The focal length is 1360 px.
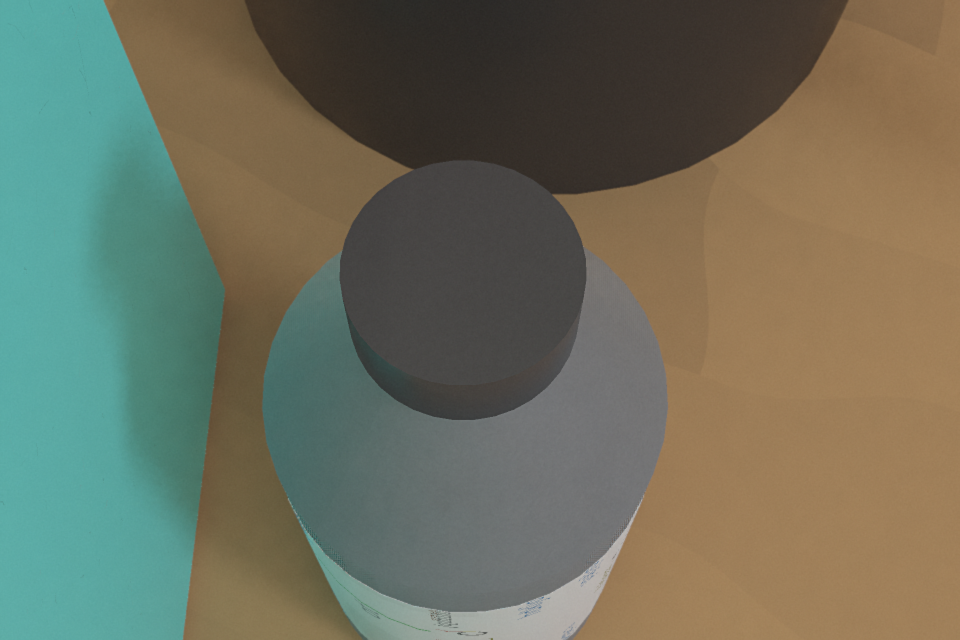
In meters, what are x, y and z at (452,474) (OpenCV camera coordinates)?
(-0.004, 0.021, 0.180)

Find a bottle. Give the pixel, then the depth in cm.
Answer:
[465, 411], 16.8 cm

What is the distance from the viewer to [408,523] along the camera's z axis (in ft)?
0.614

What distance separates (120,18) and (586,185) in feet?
0.425

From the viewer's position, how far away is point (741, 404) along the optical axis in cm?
31.2

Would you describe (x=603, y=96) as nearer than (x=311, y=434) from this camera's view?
No

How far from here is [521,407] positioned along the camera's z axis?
6.92 inches

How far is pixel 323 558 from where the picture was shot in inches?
8.66

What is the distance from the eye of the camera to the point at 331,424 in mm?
187

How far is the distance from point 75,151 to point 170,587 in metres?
0.107

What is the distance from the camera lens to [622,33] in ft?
0.876

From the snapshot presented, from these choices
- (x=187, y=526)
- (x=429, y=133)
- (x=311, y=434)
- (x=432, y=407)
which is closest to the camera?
(x=432, y=407)

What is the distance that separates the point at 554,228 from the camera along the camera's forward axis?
0.547 ft

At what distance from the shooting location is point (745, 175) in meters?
0.335

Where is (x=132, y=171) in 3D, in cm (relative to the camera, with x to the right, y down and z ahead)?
(-6.0, -2.6, 23.5)

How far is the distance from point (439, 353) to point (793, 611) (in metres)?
0.163

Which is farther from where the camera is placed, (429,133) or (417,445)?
(429,133)

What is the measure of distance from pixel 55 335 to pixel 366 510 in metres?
0.053
